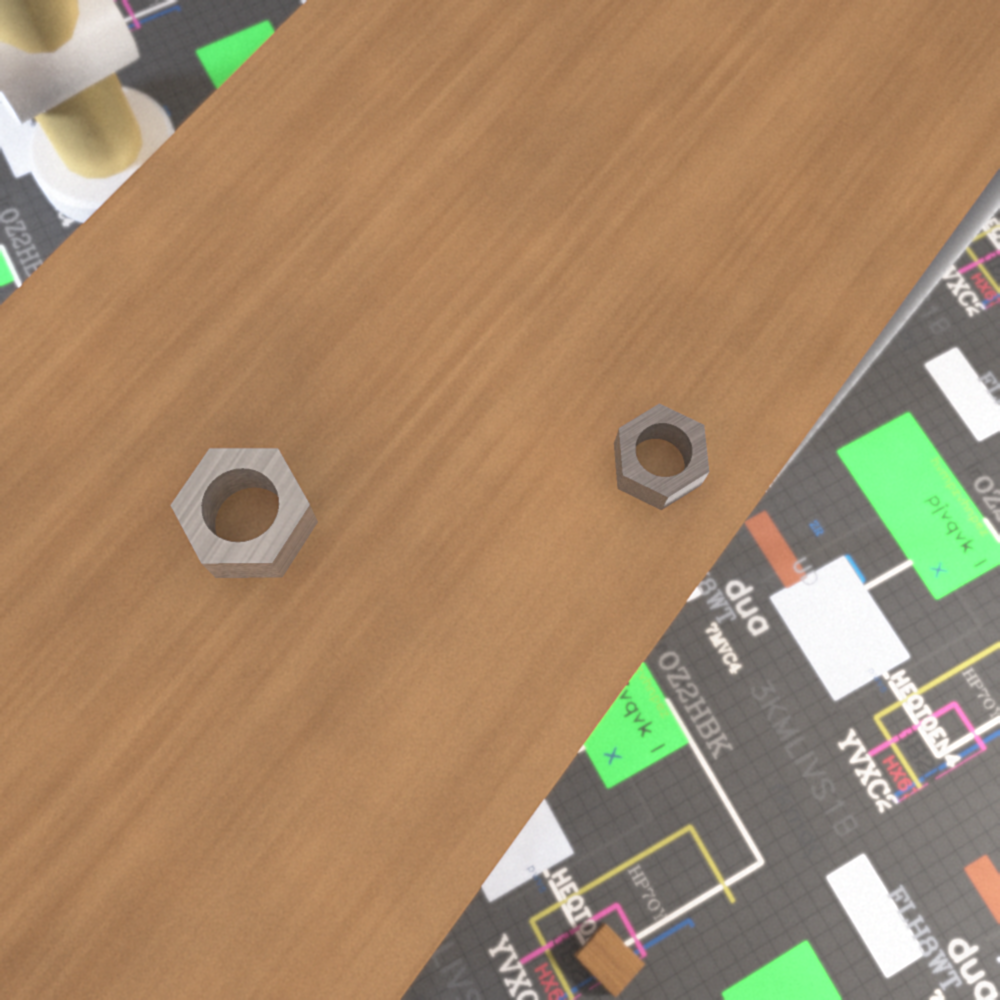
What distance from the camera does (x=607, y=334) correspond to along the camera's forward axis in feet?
0.877

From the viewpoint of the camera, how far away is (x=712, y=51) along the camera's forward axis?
29.2 cm

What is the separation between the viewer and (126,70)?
3.365ft

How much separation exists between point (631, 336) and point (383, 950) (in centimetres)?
14.8

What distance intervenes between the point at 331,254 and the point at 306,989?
6.51 inches

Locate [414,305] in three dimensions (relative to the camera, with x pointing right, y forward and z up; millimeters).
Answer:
(-21, 268, 47)

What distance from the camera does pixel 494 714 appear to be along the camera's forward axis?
0.787 ft

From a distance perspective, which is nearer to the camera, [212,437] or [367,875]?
[367,875]

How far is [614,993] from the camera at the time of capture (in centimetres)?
78.7

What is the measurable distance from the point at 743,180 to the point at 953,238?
0.549 feet

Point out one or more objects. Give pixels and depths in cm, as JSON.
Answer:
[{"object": "block", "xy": [609, 959], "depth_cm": 79.4}]

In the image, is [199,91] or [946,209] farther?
[199,91]

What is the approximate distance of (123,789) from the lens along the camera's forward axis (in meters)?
0.234

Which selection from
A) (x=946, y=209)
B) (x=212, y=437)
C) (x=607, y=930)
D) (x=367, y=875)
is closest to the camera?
(x=367, y=875)

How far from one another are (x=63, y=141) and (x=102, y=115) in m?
0.042

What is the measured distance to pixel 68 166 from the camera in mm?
944

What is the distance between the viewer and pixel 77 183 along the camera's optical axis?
37.38 inches

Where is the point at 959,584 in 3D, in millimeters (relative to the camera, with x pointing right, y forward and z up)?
(370, 898, -68)
